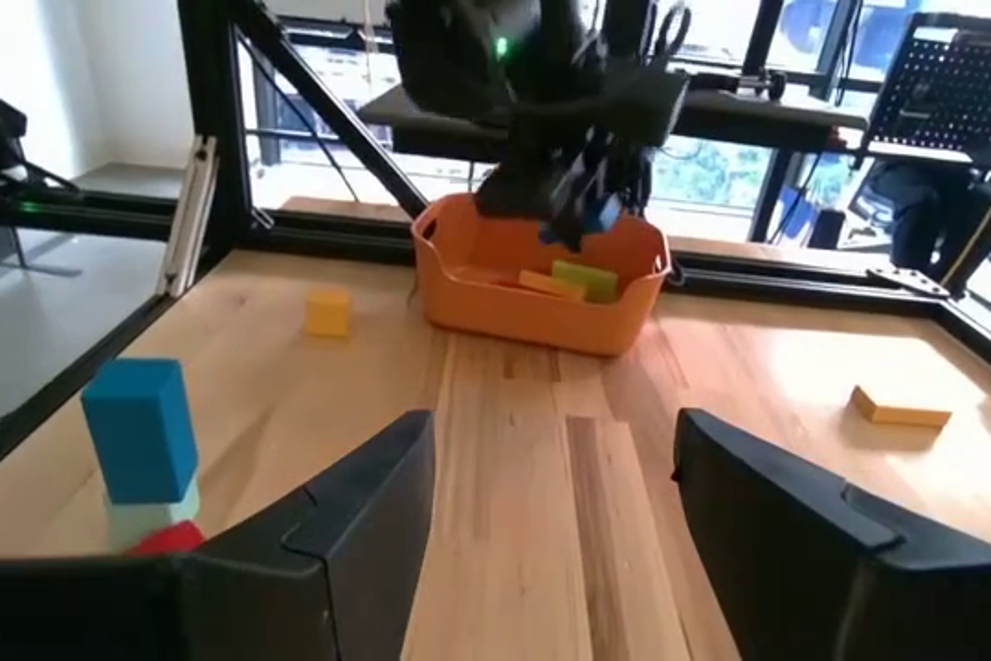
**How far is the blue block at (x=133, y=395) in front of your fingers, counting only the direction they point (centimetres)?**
12.1 cm.

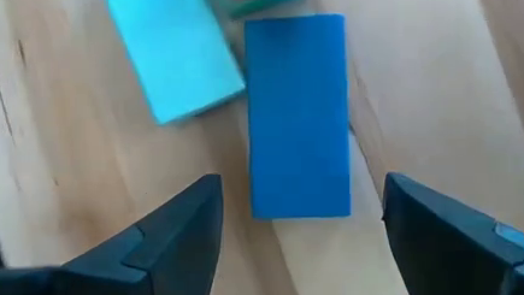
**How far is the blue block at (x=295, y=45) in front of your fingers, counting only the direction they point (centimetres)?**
1.9 cm.

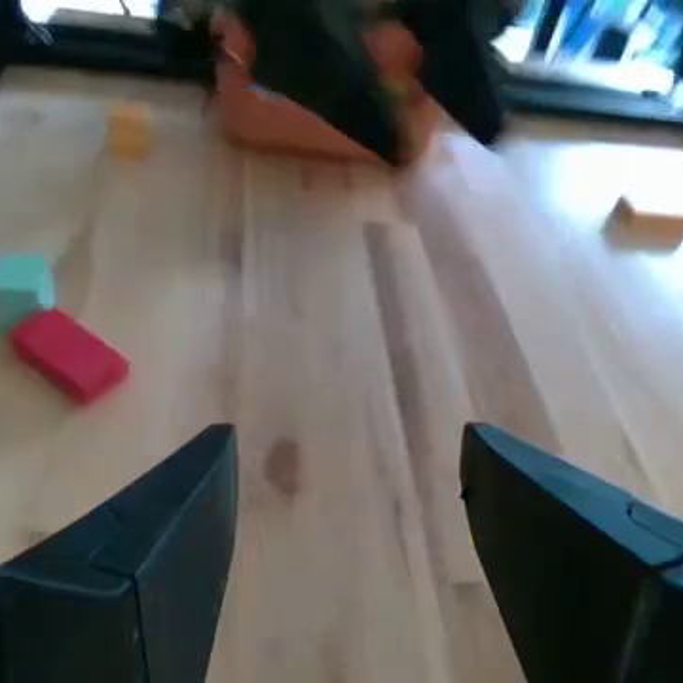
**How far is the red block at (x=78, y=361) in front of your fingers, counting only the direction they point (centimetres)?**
19.8 cm.

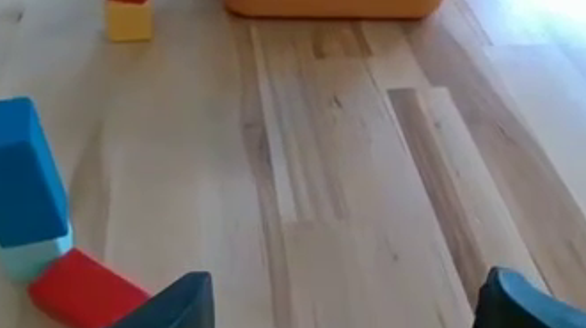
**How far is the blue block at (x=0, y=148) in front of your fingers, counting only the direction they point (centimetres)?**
12.0 cm.

